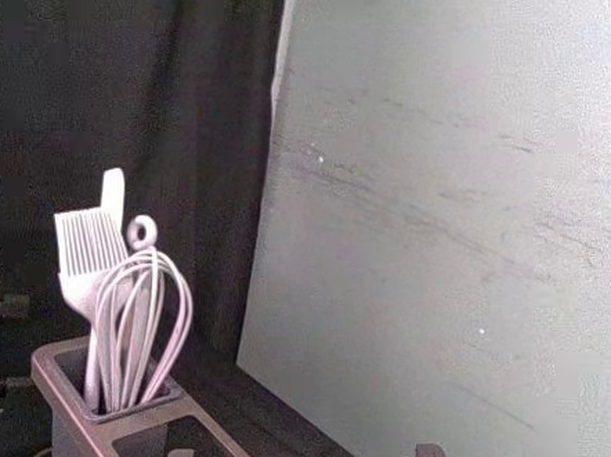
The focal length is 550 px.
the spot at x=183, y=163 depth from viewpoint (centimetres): 89.9
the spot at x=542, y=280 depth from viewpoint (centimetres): 66.9
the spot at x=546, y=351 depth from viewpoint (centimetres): 67.3
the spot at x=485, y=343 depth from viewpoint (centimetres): 72.3
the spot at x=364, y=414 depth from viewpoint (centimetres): 87.0
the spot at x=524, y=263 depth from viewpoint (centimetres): 68.0
